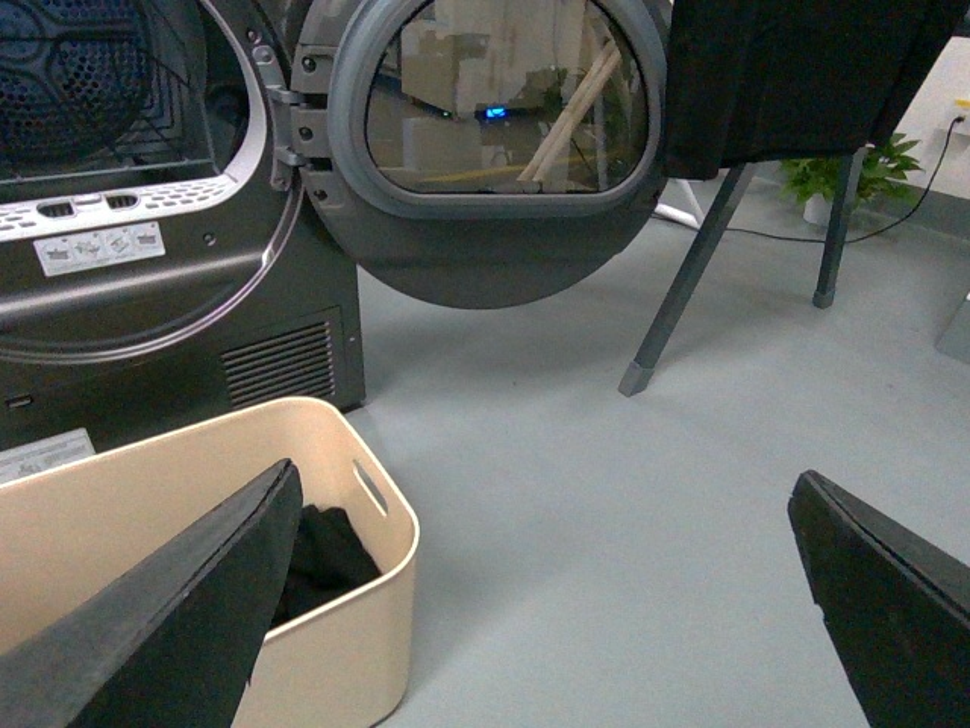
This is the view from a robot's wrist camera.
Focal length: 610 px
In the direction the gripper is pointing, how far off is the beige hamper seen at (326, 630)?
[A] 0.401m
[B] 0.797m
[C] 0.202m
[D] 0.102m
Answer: [C]
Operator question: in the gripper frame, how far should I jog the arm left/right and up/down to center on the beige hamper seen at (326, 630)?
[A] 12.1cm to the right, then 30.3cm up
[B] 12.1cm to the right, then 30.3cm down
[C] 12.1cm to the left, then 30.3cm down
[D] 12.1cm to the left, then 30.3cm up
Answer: [C]
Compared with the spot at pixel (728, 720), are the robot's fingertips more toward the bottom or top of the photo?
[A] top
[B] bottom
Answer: [A]
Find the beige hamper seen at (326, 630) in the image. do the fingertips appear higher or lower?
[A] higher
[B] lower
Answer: [A]
